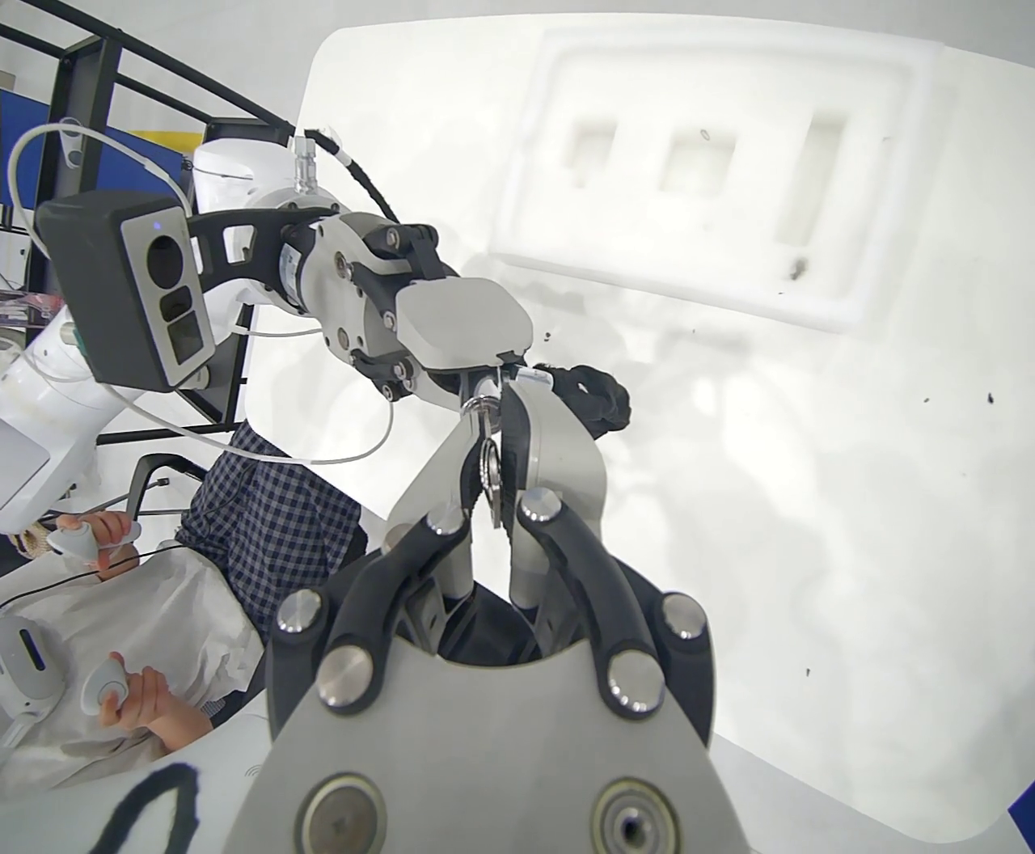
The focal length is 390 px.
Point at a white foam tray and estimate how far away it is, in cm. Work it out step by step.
Location: (731, 164)
Edge pixels: (524, 112), (904, 191)
Span in pixels = √((904 - 524)² + (191 - 112)²) = 388 px
Actual span ≈ 31.6 cm
Distance = focal length · actual span / span in pixels = 390 · 31.6 / 388 = 31.8 cm
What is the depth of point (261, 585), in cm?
67.3
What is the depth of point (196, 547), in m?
0.746
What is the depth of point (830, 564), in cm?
30.1
